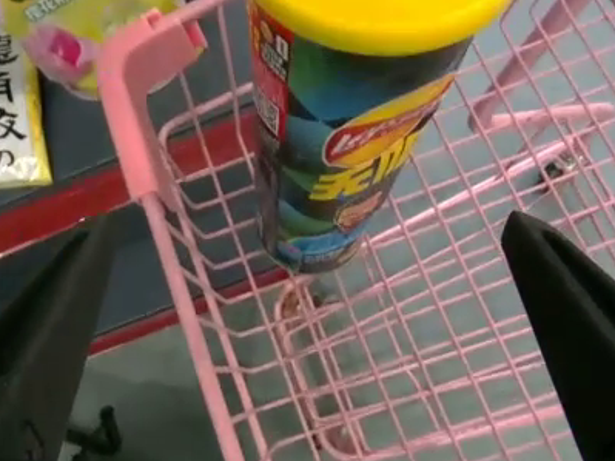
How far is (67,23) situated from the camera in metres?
0.371

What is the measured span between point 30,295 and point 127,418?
892 mm

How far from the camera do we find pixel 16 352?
78 mm

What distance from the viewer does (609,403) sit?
0.086 meters

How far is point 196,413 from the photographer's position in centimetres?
87.5

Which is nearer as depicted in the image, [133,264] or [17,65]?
[17,65]

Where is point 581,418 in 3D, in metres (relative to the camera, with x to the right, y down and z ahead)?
(0.049, 0.034, 0.094)

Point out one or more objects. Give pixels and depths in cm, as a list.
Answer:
- can (359, 116): 14.0 cm

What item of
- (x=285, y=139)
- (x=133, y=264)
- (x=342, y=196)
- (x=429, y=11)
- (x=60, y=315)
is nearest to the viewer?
(x=60, y=315)

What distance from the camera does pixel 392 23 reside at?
10.9 centimetres

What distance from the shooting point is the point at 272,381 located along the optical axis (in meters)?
0.907

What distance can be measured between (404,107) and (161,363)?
2.774 feet

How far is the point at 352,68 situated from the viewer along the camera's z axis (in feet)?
0.394

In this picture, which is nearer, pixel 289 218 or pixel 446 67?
pixel 446 67

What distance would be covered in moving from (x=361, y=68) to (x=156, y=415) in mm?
883

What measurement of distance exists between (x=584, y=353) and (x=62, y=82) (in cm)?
44.7

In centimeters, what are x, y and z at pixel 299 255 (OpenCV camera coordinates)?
(-0.5, 1.4, 26.6)

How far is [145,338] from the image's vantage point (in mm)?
894
